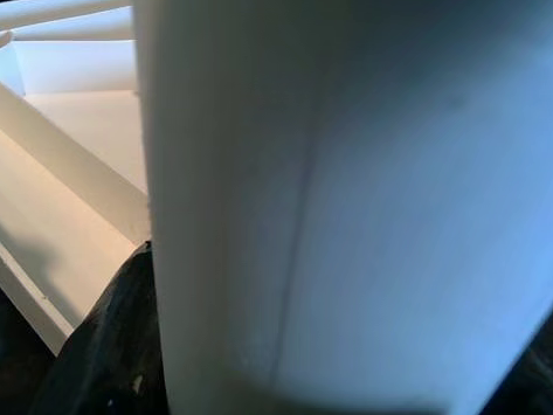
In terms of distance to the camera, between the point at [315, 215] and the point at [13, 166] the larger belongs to the point at [13, 166].
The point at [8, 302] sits 16.0 cm from the camera.
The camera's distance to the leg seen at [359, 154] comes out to 4.9 cm.
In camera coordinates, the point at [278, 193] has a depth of 5.1 cm.
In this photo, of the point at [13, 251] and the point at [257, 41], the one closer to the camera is the point at [257, 41].
